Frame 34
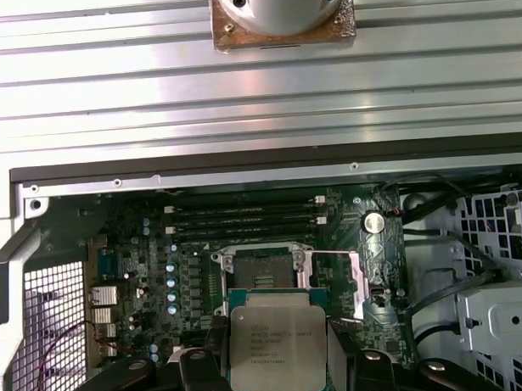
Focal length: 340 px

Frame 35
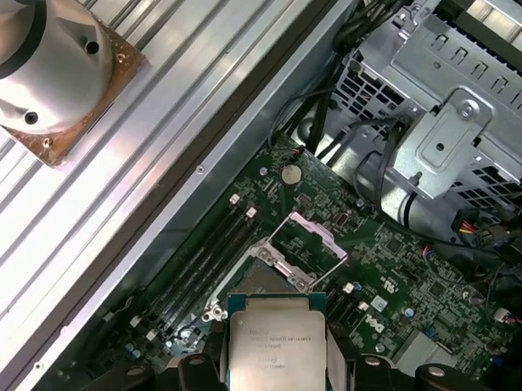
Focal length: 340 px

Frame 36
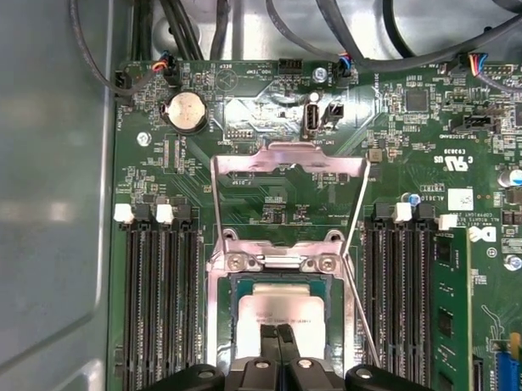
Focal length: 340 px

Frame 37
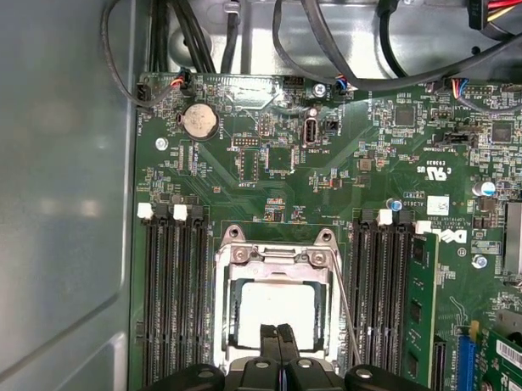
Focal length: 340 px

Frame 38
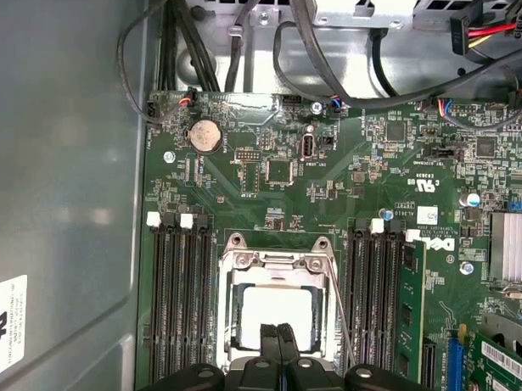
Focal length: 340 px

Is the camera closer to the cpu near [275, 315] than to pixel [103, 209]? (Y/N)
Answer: N
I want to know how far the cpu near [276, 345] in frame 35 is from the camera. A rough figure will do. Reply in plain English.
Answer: Roughly 6 in.
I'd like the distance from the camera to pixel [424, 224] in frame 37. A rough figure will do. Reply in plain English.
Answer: Depth: 7 in.
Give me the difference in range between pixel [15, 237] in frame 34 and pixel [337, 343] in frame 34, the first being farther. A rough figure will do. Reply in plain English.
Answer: Estimated 3 in.
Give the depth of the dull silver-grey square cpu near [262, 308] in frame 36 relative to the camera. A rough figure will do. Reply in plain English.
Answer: I'd say 7 in.
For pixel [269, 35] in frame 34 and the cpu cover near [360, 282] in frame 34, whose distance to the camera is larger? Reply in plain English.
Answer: Pixel [269, 35] in frame 34, I'd say.
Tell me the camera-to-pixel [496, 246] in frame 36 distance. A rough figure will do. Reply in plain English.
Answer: Close to 7 in.
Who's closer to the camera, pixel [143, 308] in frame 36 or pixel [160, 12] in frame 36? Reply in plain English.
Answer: The closer one is pixel [143, 308] in frame 36.
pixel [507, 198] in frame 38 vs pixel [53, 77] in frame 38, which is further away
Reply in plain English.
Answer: It's pixel [507, 198] in frame 38.
